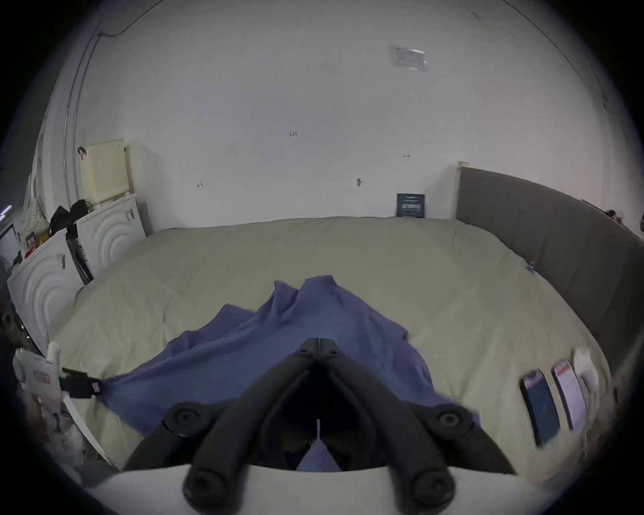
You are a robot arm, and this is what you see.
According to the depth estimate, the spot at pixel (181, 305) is thirty-nine centimetres from the camera.
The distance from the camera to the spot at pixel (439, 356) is twenty-six centimetres.
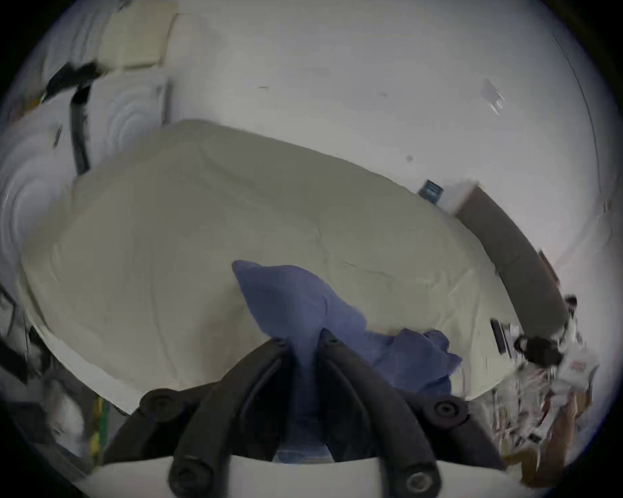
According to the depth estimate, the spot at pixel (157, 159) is fifty-two centimetres from the camera.
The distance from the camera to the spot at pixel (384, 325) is thirty-five centimetres.
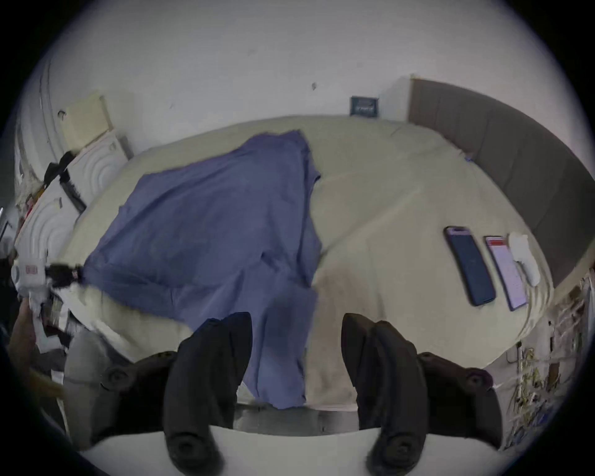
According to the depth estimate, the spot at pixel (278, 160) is thirty-nine centimetres from the camera.
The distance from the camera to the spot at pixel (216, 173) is forty centimetres.
